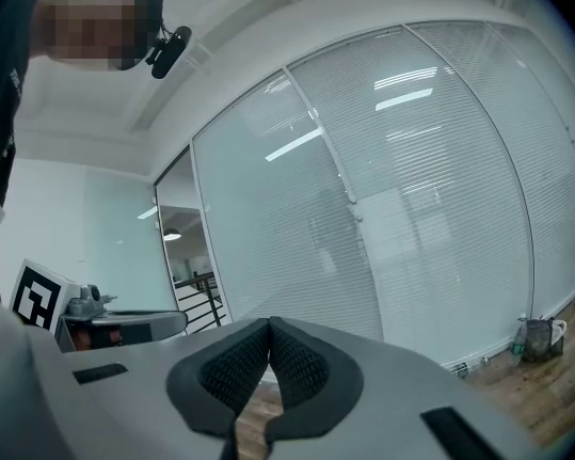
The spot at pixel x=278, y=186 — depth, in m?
Around 1.02 m.

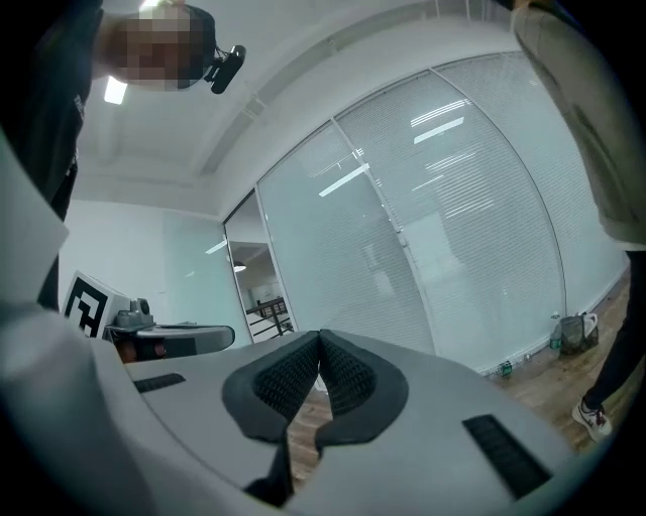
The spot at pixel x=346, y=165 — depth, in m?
Around 1.11 m.

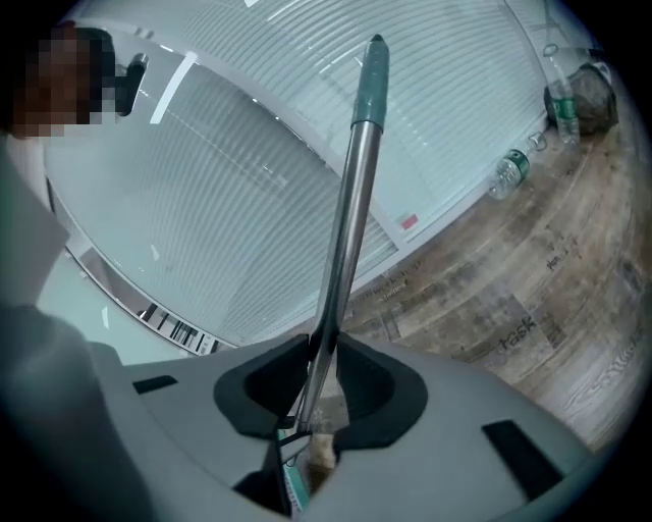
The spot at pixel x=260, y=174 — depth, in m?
Around 0.34 m.

